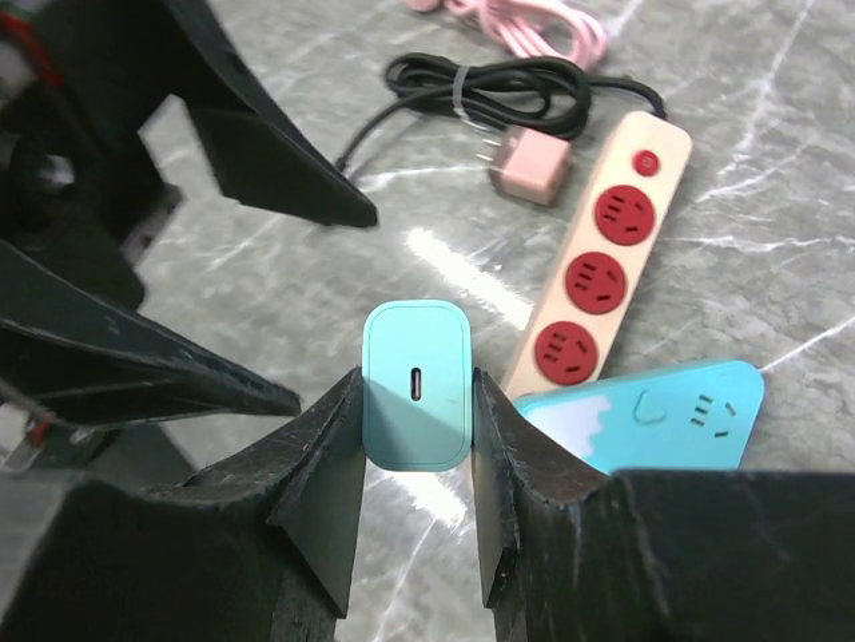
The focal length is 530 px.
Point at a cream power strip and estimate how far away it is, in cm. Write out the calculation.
Position in the image: (575, 324)
Opposite edges: (562, 248), (638, 281)
Span in the image = √((638 − 562)² + (281 − 248)²) = 83 px
Physical span ≈ 4.8 cm
Distance = focal length × physical span / span in the image = 530 × 4.8 / 83 = 30.7 cm
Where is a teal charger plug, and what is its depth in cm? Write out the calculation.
Position in the image: (417, 341)
Opposite edges: (417, 301), (417, 470)
Span in the image = 470 − 301 = 169 px
Physical span ≈ 4.2 cm
Distance = focal length × physical span / span in the image = 530 × 4.2 / 169 = 13.2 cm
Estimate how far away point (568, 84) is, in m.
0.342
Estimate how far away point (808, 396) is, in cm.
28.7
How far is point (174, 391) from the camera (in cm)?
17.1
